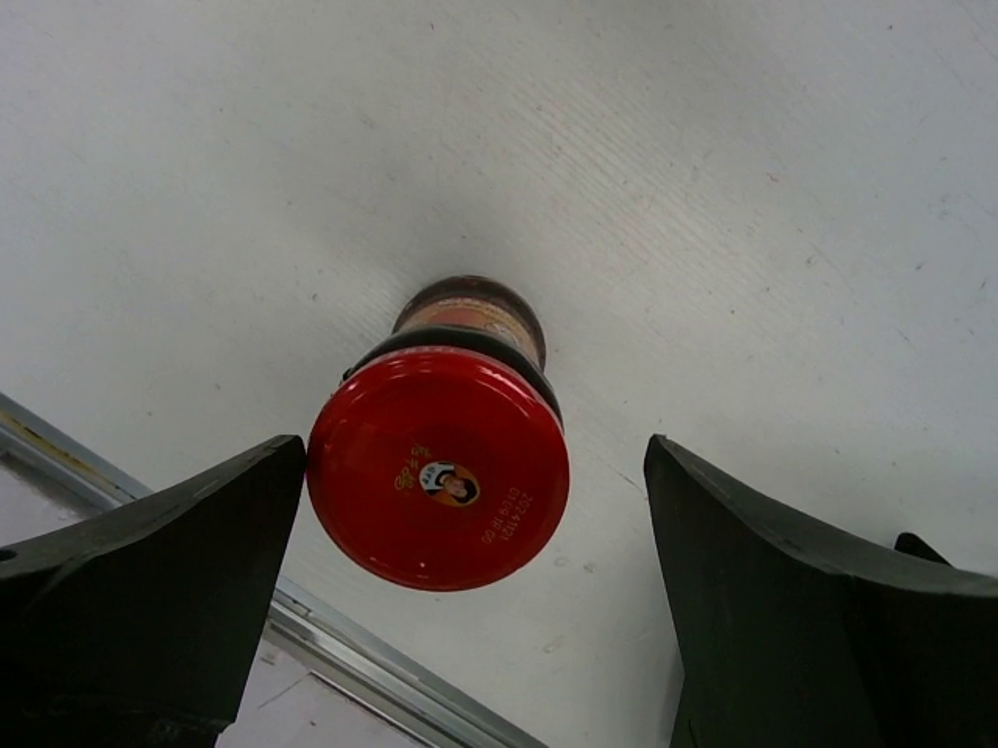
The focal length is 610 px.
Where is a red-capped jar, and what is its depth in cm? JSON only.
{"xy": [438, 455], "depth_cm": 14.7}
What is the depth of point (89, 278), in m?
0.270
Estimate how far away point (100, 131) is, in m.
0.251
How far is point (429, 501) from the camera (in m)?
0.151
